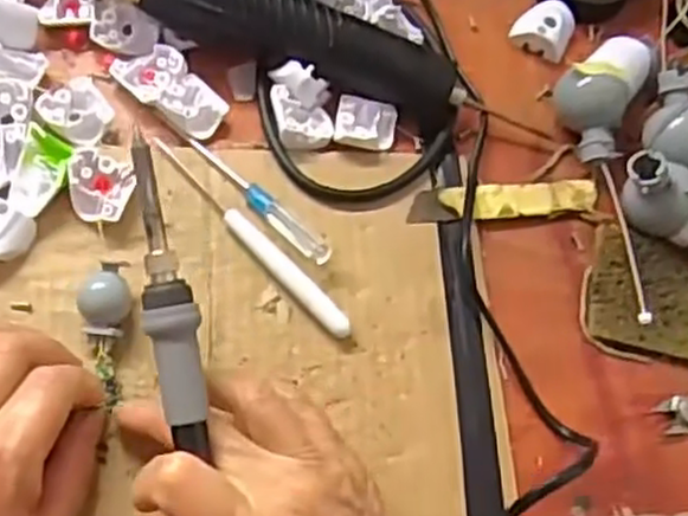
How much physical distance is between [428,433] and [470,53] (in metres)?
0.230

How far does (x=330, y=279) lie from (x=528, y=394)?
10.7 centimetres

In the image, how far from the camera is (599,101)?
0.475 meters

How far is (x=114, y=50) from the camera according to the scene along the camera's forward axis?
46.1 cm

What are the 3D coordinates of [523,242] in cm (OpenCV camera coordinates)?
(9.1, -0.8, 46.0)

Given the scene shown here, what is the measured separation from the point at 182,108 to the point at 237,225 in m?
0.074

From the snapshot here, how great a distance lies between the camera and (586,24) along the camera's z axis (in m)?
0.530

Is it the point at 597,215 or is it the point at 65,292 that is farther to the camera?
the point at 597,215

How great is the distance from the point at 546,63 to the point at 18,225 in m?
0.310

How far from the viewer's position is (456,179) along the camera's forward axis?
0.466 meters

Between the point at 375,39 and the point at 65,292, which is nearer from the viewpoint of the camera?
the point at 65,292

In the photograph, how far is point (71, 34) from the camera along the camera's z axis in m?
0.462

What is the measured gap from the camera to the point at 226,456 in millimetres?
338

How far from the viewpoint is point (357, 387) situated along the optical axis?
40.6 cm

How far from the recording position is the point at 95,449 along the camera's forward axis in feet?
1.202

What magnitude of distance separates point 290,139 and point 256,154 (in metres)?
0.022

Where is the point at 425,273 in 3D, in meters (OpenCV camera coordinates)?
(0.040, 0.008, 0.437)

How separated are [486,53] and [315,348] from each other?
0.703 feet

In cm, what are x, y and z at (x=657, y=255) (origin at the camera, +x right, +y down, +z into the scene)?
(15.8, -0.2, 46.2)

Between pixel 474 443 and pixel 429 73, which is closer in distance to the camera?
pixel 474 443

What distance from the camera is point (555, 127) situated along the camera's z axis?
496 mm
